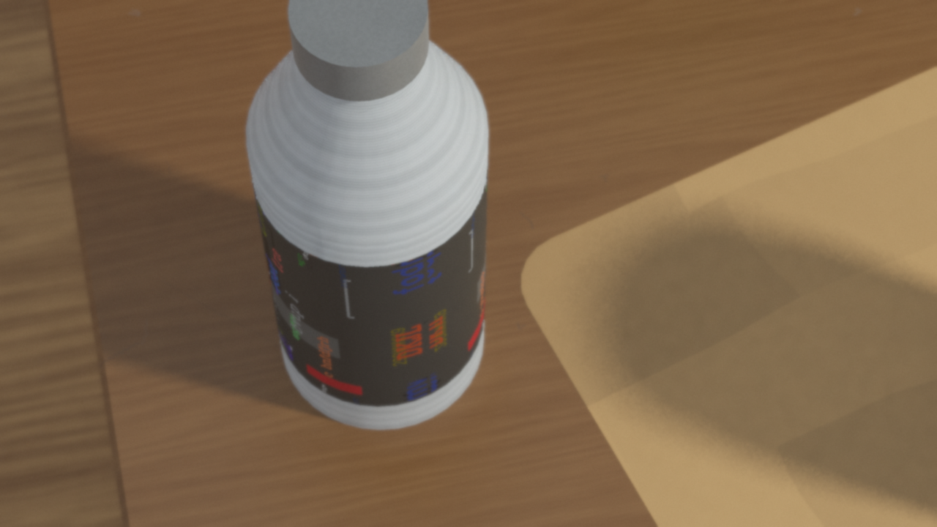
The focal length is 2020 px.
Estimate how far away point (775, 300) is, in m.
0.573
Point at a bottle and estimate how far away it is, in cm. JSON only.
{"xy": [372, 211], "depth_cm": 45.6}
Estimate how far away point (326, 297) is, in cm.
49.1
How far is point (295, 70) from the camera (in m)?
0.449
